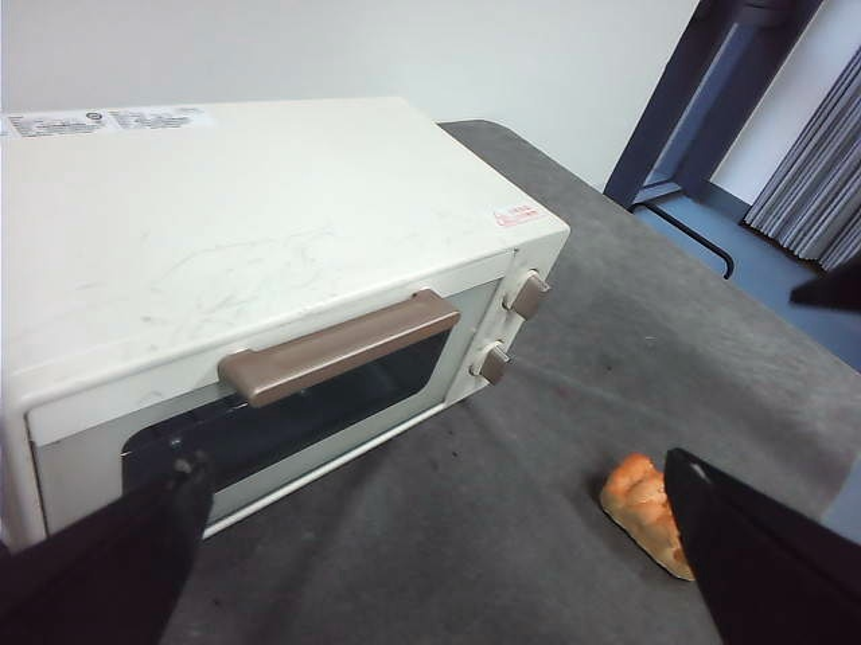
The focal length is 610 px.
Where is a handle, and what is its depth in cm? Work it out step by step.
Location: (339, 347)
Edge pixels: (333, 325), (348, 370)
Size in the image = sqrt((348 - 333)^2 + (370 - 325)^2) = 47 px
True size ≈ 2.5 cm
Depth = focal length * true size / size in the image = 610 * 2.5 / 47 = 32.4 cm
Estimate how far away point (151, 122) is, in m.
0.379
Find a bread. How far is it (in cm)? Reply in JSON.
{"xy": [649, 511], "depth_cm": 49.0}
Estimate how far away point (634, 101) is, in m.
1.548
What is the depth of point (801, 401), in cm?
75.3
